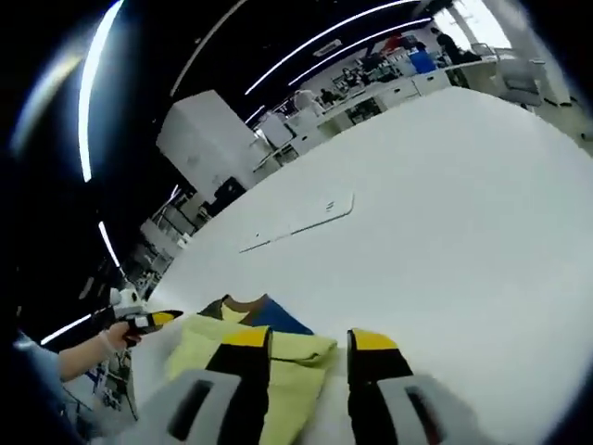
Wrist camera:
**Question:** Find the difference in distance from the camera, the spot at pixel (332, 90) versus the spot at pixel (439, 277).
**Answer:** Approx. 4484 millimeters.

**Question:** Distance between the yellow garment located at (278, 366) and the spot at pixel (214, 365) please
**Answer:** Approx. 109 millimeters.

**Question:** distance from camera to the yellow garment located at (278, 366)?
**Answer:** Approx. 150 millimeters.

